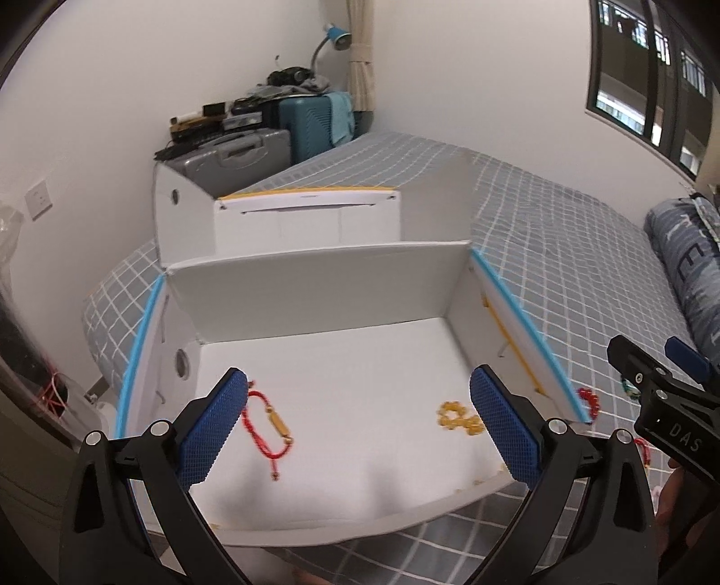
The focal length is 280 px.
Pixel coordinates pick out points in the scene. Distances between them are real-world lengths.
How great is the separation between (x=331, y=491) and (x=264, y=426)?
0.092m

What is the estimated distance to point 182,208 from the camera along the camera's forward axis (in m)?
0.285

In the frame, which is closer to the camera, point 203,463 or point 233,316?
point 203,463

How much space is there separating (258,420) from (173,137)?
2.969ft

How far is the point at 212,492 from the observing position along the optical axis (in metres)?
0.184

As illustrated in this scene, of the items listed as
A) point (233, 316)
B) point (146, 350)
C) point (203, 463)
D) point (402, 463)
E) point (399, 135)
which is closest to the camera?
point (203, 463)

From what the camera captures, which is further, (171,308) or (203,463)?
(171,308)

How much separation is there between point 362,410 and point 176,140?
92.1 centimetres

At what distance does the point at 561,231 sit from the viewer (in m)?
0.675

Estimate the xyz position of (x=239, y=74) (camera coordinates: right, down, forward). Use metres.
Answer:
(-0.458, -0.858, 0.739)

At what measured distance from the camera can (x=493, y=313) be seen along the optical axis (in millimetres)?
258

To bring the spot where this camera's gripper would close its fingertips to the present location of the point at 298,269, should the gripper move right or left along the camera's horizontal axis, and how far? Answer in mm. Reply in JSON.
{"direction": "left", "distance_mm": 58}

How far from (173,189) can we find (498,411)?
0.357 m

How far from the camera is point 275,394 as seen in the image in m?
0.271

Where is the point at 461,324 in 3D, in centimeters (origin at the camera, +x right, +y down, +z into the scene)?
(12.9, 3.6, 32.7)

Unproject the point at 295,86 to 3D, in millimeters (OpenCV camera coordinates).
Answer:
(-247, -829, 846)

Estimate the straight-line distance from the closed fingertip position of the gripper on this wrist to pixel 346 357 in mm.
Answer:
186

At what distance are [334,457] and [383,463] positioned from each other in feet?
0.154

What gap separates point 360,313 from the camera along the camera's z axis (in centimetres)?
32.8

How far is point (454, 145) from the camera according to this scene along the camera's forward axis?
1042 mm

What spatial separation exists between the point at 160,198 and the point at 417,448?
36.9 centimetres

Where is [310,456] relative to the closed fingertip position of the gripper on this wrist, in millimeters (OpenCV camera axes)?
(-45, 116, 96)

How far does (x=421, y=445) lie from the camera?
0.239 metres

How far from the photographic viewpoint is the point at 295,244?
46.9cm

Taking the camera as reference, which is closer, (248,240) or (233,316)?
(233,316)

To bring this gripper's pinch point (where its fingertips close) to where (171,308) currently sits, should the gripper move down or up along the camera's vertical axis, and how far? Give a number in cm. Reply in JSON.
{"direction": "up", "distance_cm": 2.1}

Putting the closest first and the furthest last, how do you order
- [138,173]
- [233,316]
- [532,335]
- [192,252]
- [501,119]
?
[532,335], [233,316], [192,252], [138,173], [501,119]
